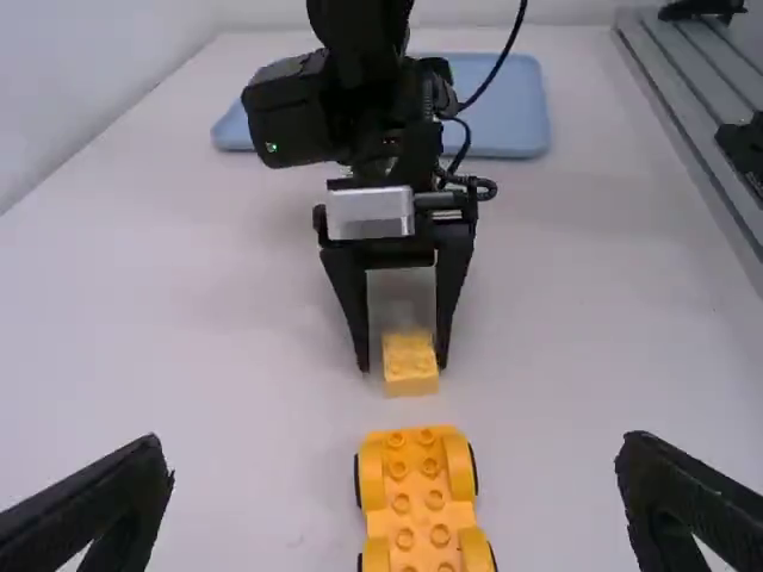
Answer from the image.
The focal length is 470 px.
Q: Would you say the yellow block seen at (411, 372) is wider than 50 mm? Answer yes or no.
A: no
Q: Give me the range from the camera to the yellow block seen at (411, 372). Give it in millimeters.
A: The camera is 284 mm from the yellow block seen at (411, 372).
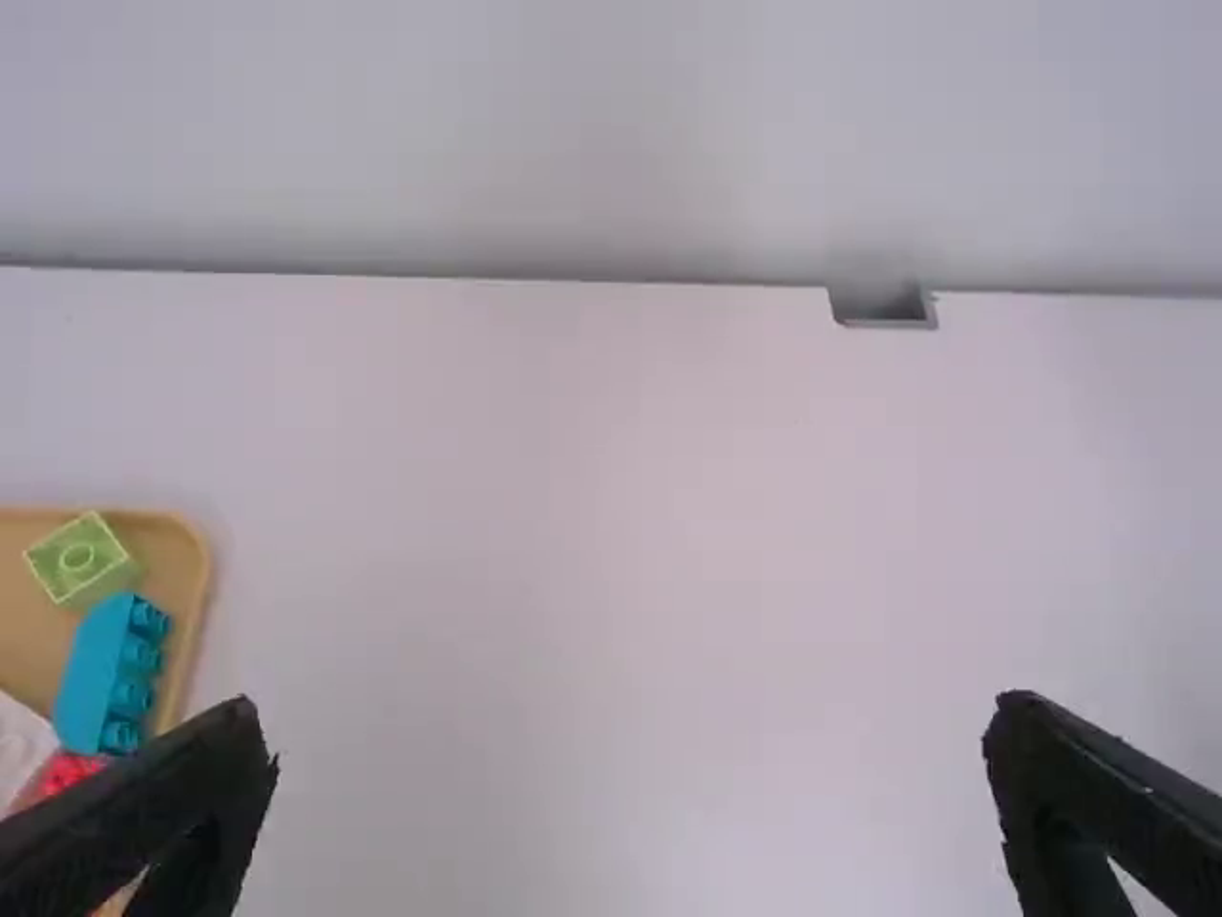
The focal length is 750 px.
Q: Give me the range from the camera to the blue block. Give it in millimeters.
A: The camera is 285 mm from the blue block.
